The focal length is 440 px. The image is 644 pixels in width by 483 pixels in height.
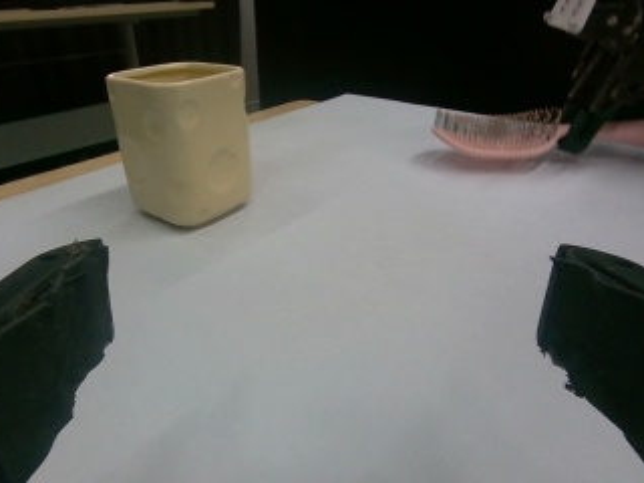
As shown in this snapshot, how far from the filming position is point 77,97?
5.461ft

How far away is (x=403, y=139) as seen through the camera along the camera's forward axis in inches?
20.91

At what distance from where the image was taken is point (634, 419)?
0.074 metres

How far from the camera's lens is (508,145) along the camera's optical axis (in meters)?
0.444

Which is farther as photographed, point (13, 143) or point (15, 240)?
point (13, 143)

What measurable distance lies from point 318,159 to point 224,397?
31.9 centimetres

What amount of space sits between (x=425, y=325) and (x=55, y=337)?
208 mm

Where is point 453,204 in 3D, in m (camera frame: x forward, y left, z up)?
(0.381, -0.111, 0.032)

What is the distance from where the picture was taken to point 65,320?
0.230 ft

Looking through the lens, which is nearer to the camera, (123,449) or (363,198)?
(123,449)

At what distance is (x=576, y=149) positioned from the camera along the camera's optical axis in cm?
45.0

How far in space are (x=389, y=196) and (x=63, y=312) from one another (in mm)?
343

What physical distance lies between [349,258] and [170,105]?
0.157m

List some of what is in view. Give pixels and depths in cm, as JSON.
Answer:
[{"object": "cup", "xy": [182, 141], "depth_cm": 29.1}, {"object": "brush", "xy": [502, 133], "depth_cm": 45.3}]

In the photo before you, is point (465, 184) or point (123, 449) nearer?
point (123, 449)

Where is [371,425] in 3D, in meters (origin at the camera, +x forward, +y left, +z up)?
(0.190, -0.021, -0.079)

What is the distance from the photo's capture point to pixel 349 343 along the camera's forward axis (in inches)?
9.15

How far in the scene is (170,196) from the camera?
314 mm
